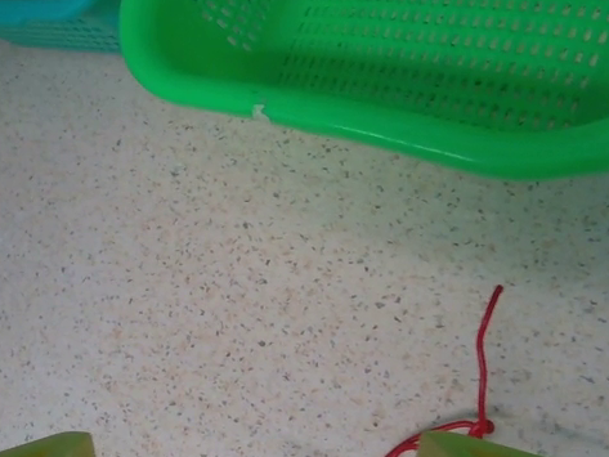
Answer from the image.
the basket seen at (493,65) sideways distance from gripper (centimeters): 13 right
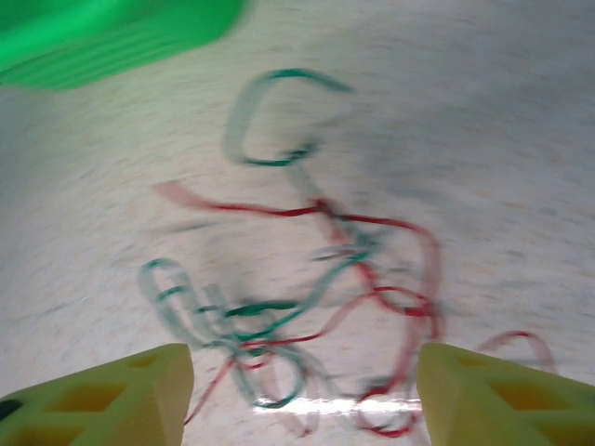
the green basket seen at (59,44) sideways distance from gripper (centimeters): 11 left
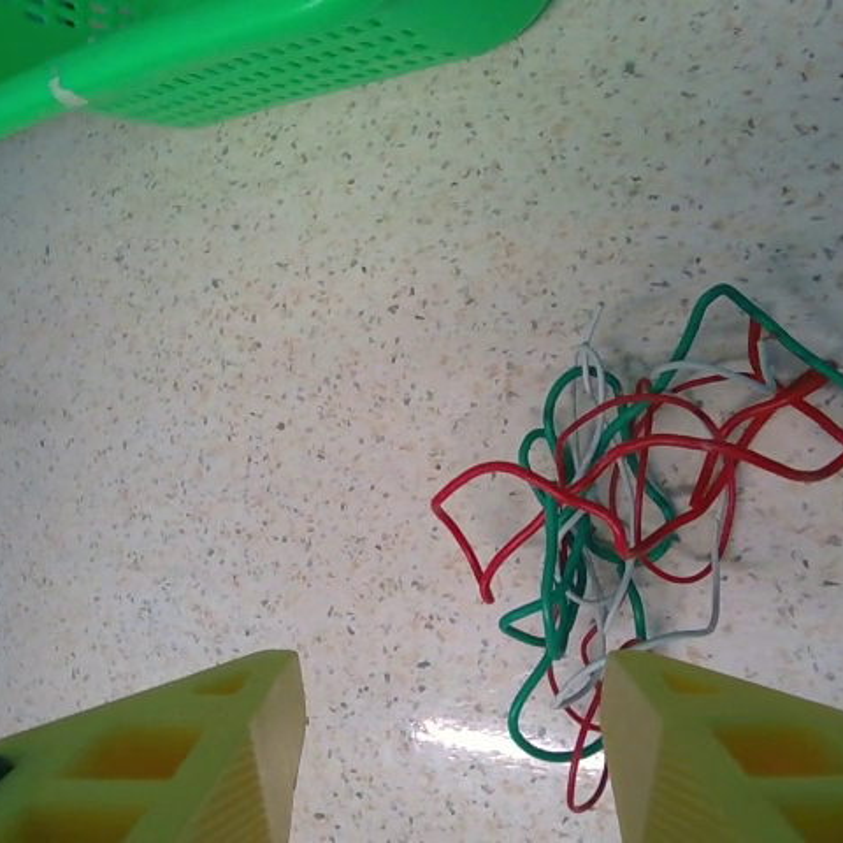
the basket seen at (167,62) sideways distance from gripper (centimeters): 7 left
